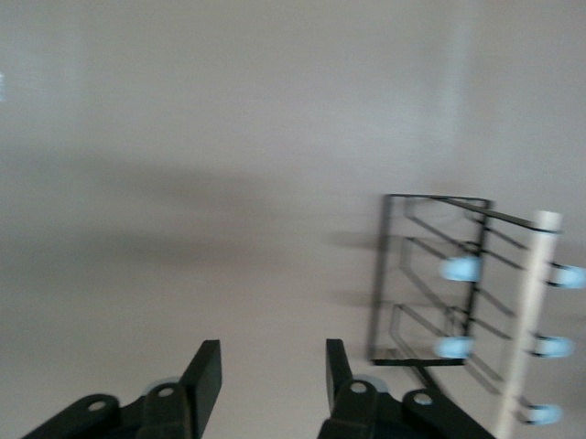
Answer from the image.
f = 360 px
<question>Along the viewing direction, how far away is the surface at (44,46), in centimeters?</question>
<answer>~36.9 centimeters.</answer>
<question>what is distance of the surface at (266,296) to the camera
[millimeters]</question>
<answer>~444 millimeters.</answer>
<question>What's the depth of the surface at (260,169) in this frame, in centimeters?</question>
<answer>~41.2 centimeters.</answer>
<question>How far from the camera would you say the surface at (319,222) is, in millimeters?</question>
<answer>~430 millimeters.</answer>
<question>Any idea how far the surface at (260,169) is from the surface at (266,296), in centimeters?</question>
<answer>~15.8 centimeters.</answer>
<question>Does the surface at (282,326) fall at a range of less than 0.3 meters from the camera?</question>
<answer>Nope.</answer>
